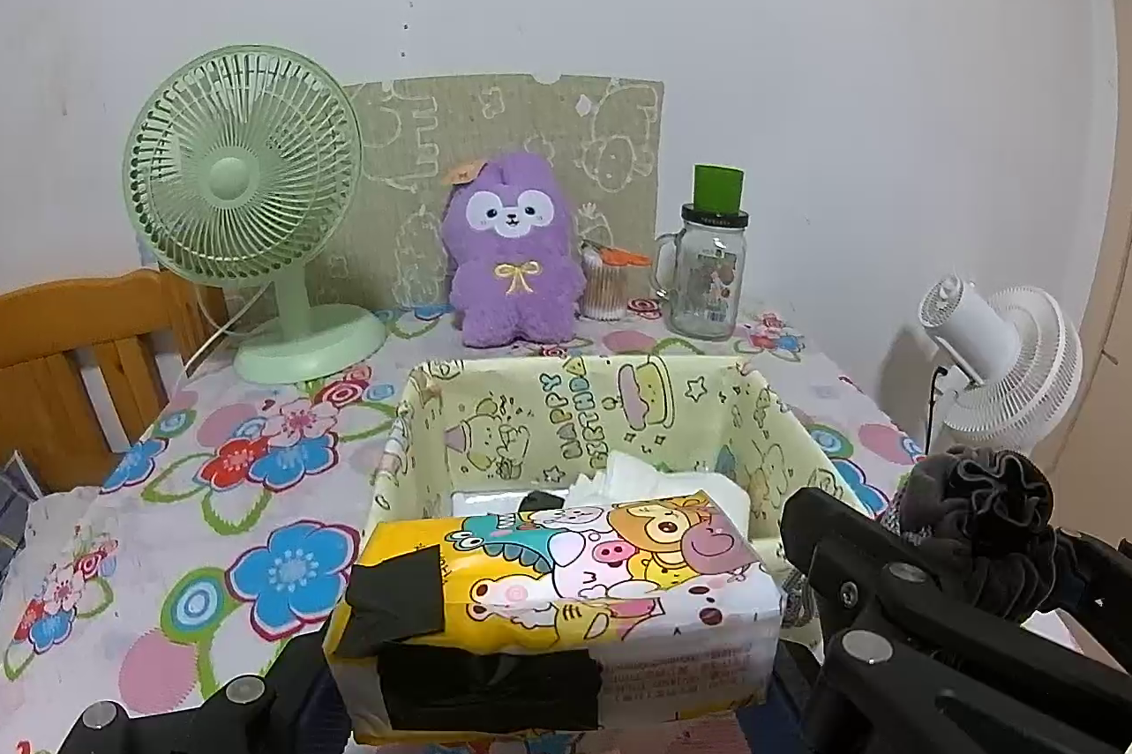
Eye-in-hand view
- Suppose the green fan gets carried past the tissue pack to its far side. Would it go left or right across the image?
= right
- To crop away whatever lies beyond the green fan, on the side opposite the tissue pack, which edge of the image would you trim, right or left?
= left
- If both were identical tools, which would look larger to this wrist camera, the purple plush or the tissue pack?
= the tissue pack
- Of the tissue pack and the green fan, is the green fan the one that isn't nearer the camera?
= yes
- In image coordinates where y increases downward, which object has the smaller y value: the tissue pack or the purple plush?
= the purple plush
